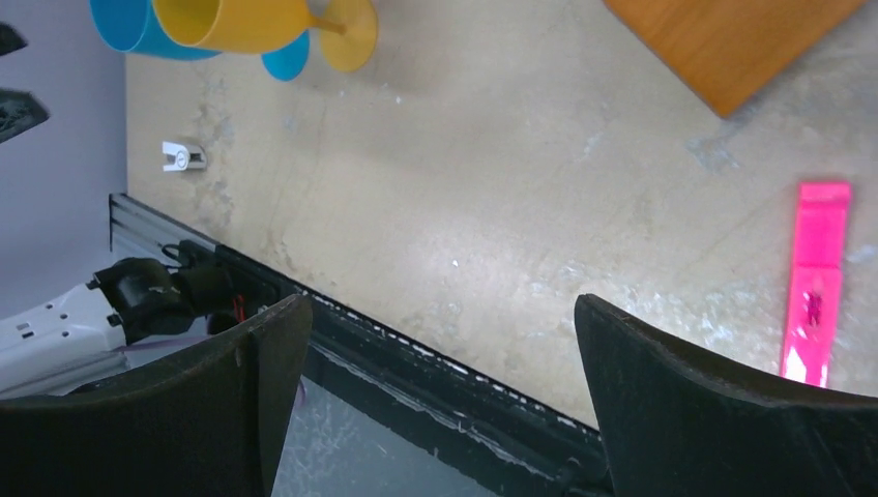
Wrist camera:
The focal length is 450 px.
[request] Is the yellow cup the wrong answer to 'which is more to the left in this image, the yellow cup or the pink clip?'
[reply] no
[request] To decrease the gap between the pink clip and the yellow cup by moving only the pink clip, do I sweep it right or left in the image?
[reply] left
